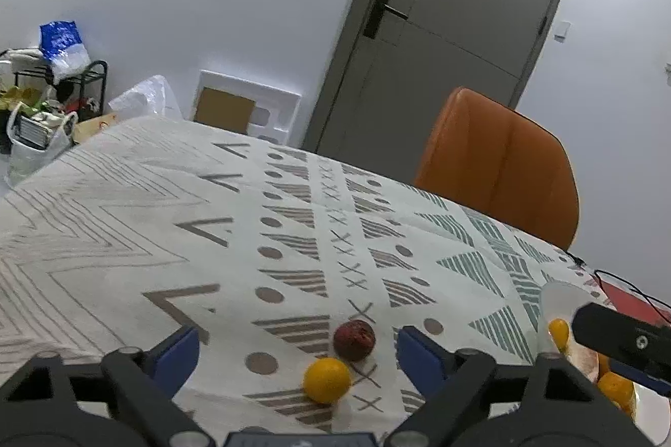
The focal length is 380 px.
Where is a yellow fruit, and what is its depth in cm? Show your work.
Pixel: (327, 380)
Edges: (307, 396), (345, 364)
Apparent size = sqrt((345 - 307)^2 + (396 - 364)^2) = 50 px
Actual size ≈ 2.6 cm
Distance from the camera = focal length * actual size / apparent size = 380 * 2.6 / 50 = 19.8 cm
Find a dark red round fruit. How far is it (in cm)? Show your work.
Pixel: (352, 339)
Edges: (333, 340), (375, 340)
Apparent size = 375 - 333 = 42 px
Actual size ≈ 2.5 cm
Distance from the camera = focal length * actual size / apparent size = 380 * 2.5 / 42 = 22.6 cm
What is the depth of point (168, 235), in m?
0.26
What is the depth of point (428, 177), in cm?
64.2
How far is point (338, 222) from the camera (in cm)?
34.6
